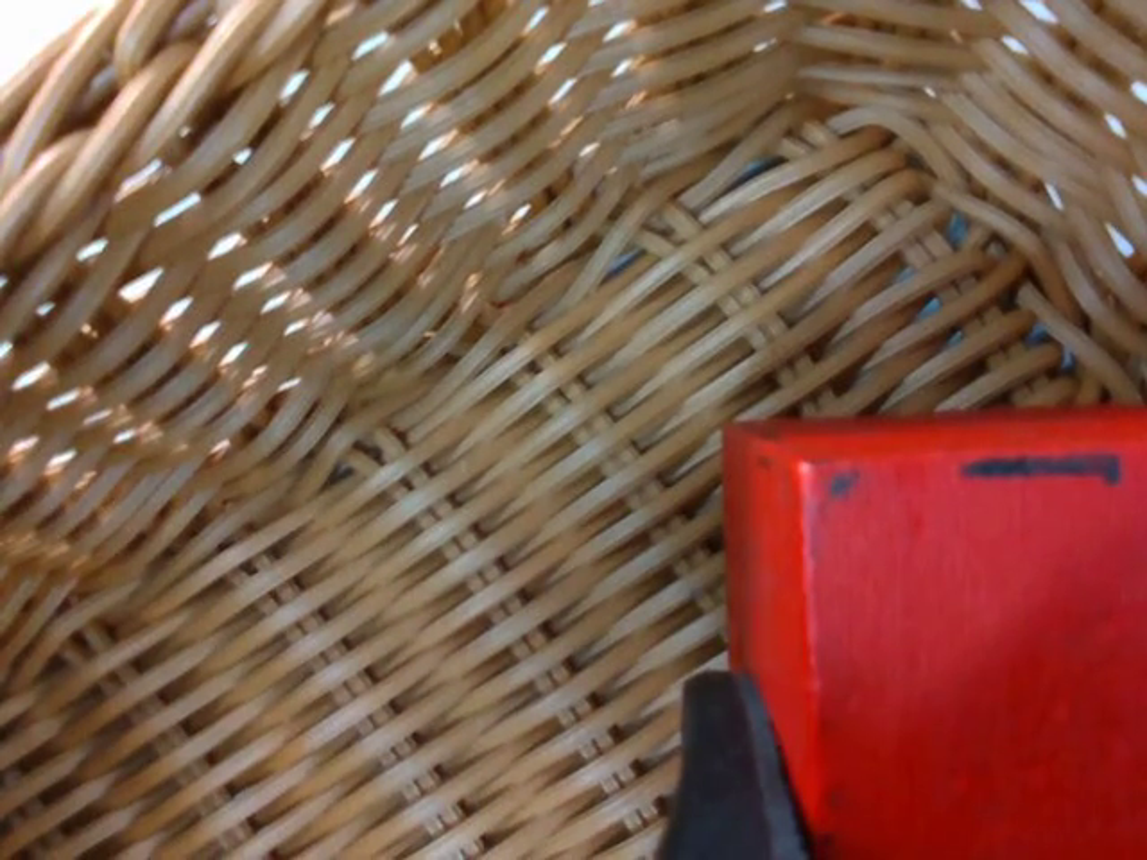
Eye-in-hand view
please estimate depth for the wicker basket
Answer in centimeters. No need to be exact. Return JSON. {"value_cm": 14}
